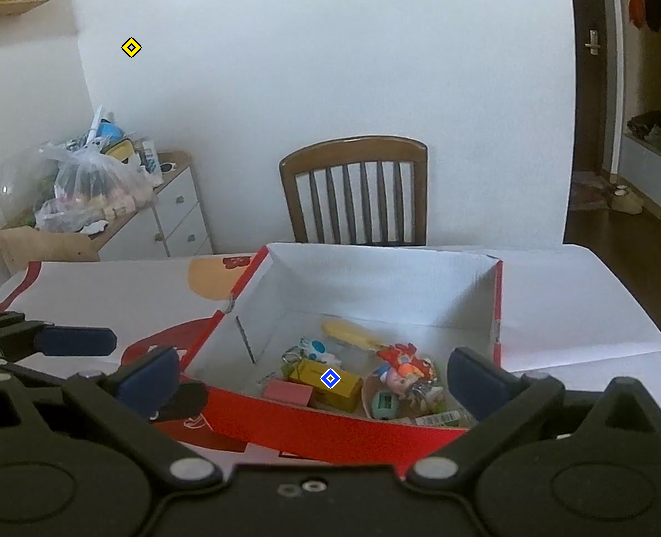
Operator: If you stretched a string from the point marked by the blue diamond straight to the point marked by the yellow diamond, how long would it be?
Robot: About 1.254 m
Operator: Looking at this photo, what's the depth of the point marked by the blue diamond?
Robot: About 0.413 m
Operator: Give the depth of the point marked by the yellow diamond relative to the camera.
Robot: About 1.095 m
